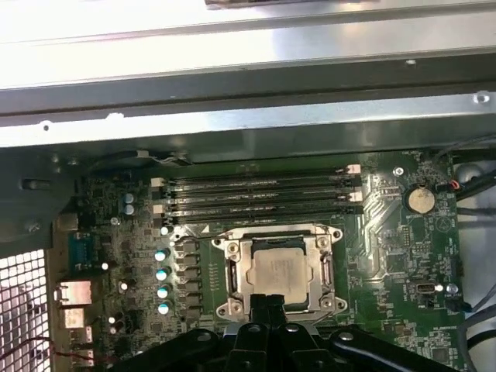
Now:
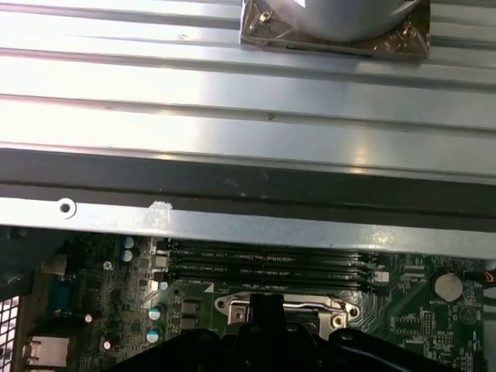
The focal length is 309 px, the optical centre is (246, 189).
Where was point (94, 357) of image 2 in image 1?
[116, 299]
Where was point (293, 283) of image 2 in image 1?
[278, 214]
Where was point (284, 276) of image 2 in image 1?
[269, 210]
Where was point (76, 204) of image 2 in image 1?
[53, 124]
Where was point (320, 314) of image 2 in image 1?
[305, 238]
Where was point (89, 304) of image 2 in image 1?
[104, 256]
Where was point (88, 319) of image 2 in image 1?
[105, 266]
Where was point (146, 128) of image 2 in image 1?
hidden
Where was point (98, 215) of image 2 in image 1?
[70, 129]
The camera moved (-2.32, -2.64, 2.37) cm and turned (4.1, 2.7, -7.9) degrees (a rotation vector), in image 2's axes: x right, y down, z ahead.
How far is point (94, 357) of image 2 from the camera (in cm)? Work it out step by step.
In image 1: (116, 299)
Lens distortion: small
With the camera's turn undone = (116, 299) rotated by (-4.1, -2.7, 7.9) degrees = (78, 306)
Parallax in y = 306 - 357 = -51 px
Pixels from centre = 306 - 189 = 117 px
Depth = (focal length · move down - pixels from centre · move ahead) / parallax = (309 · (-2.64) - 117 · 2.37) / (-51) = (-815.76 - 277.29) / (-51) = -1093.05 / (-51) = 21.4 cm
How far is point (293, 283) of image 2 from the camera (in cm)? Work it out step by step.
In image 1: (278, 214)
Lens distortion: small
With the camera's turn undone = (278, 214) rotated by (-4.1, -2.7, 7.9) degrees = (258, 239)
Parallax in y = 239 - 283 = -44 px
Pixels from centre = 239 - 189 = 50 px
Depth = (focal length · move down - pixels from centre · move ahead) / parallax = (309 · (-2.64) - 50 · 2.37) / (-44) = (-815.76 - 118.5) / (-44) = -934.26 / (-44) = 21.2 cm
